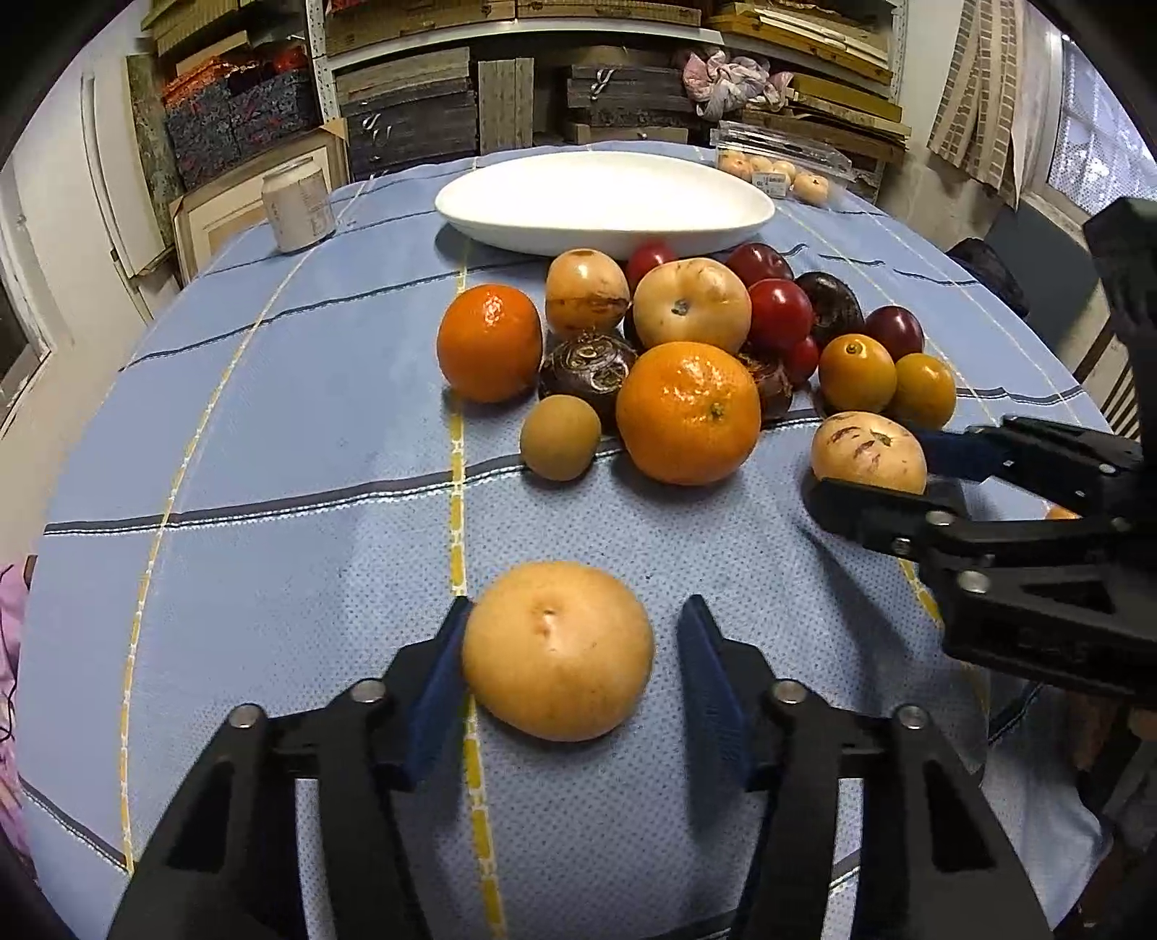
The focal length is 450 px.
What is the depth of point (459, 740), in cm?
10.5
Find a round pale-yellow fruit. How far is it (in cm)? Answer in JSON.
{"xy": [559, 649], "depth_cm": 8.9}
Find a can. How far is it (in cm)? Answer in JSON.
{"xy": [297, 207], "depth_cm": 28.7}
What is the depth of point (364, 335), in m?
0.217
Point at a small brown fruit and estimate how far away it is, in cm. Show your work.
Position in the image: (561, 436)
Opposite edges: (541, 478), (577, 397)
Apparent size = sqrt((577 - 541)^2 + (478 - 397)^2) = 89 px
True size: about 3.0 cm
Depth = focal length * true size / apparent size = 450 * 3.0 / 89 = 15.2 cm
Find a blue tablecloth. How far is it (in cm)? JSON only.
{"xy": [290, 449], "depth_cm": 16.8}
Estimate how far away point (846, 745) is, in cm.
6.2
